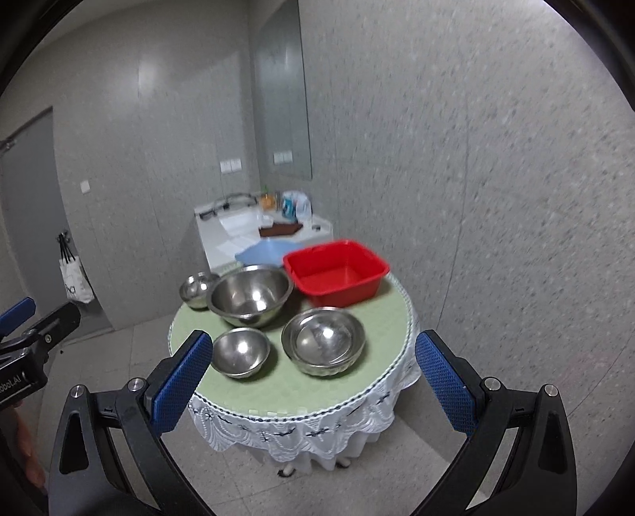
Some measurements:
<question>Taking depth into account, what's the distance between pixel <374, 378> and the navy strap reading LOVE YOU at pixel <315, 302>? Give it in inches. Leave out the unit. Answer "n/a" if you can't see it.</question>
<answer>n/a</answer>
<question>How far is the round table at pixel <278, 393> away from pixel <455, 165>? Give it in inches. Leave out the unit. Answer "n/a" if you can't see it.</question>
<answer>26.0</answer>
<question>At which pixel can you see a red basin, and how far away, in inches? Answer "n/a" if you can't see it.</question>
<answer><335, 272>, 27.7 in</answer>
